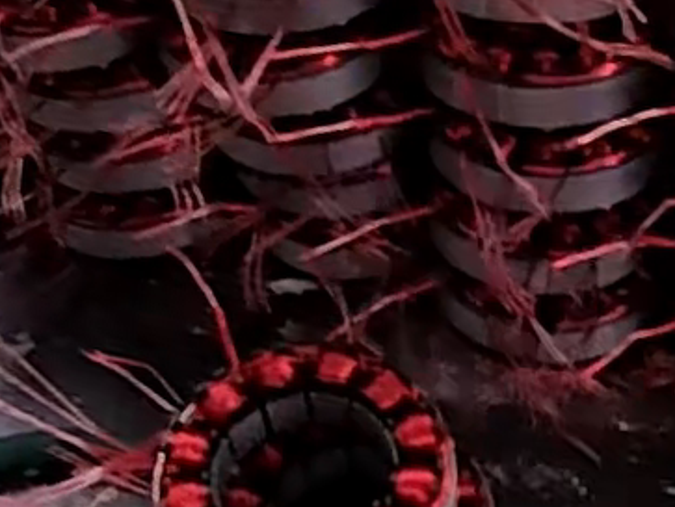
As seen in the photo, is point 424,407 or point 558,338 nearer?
point 424,407

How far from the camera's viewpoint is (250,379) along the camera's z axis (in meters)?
0.381

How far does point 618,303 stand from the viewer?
433mm

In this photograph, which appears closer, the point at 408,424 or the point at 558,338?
the point at 408,424

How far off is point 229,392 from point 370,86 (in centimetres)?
12.2

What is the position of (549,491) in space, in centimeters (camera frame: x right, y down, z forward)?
(7.2, 8.1, 40.9)

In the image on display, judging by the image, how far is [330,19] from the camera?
0.399m

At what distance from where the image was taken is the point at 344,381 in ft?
1.240

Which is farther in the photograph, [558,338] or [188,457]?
[558,338]

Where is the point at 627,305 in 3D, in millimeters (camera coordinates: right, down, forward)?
(107, 19, 435)

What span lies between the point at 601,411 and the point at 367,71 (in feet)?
0.485

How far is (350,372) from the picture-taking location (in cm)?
37.9

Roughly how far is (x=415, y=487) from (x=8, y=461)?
0.167 metres

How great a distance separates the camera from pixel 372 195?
0.452 m

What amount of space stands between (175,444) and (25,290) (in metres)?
0.150

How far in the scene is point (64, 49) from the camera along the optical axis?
1.405 feet

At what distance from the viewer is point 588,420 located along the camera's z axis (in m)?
0.426

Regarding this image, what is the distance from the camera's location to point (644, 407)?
0.427 meters

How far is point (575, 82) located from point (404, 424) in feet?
0.408

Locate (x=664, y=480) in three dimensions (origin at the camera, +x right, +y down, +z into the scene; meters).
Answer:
(0.112, 0.077, 0.407)

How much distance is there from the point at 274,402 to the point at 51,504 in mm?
95
